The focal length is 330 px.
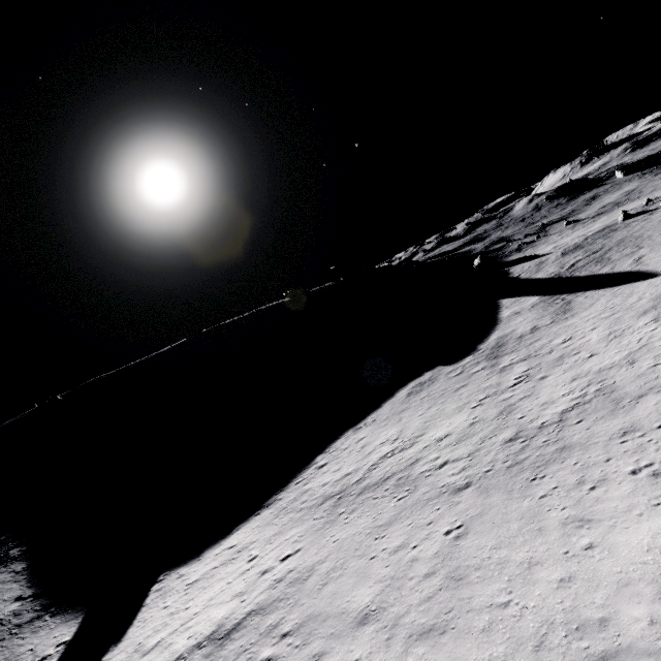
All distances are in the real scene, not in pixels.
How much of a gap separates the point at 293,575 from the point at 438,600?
26.8ft

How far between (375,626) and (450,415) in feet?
47.9

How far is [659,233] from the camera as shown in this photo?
34875mm

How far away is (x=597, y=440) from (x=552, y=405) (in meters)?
4.50

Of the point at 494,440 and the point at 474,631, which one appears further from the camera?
the point at 494,440

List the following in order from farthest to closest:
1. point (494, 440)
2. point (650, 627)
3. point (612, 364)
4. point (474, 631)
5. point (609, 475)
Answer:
point (612, 364)
point (494, 440)
point (609, 475)
point (474, 631)
point (650, 627)

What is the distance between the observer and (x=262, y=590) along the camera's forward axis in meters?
16.0

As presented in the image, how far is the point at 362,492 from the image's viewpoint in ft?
64.3

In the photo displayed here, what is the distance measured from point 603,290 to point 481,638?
33.4 meters

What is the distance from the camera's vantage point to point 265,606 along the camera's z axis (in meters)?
14.6

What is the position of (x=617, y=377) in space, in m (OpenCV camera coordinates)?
(14.78, 2.42, 17.05)

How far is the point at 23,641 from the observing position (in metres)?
22.3

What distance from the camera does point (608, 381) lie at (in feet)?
56.0

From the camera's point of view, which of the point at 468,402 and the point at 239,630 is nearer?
the point at 239,630

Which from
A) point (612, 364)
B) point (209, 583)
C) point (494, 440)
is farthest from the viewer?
point (209, 583)

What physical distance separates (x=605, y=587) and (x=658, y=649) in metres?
1.55

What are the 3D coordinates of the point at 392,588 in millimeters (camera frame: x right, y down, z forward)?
(2190, 9033, 11586)

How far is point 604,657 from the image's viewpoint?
22.8 feet

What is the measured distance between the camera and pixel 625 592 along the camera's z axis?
7.85 metres

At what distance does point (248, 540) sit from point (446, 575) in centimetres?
1620

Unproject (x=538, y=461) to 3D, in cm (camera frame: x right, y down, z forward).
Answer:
(874, 549, 1388)

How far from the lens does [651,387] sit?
14.8 meters

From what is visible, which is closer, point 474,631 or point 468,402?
point 474,631
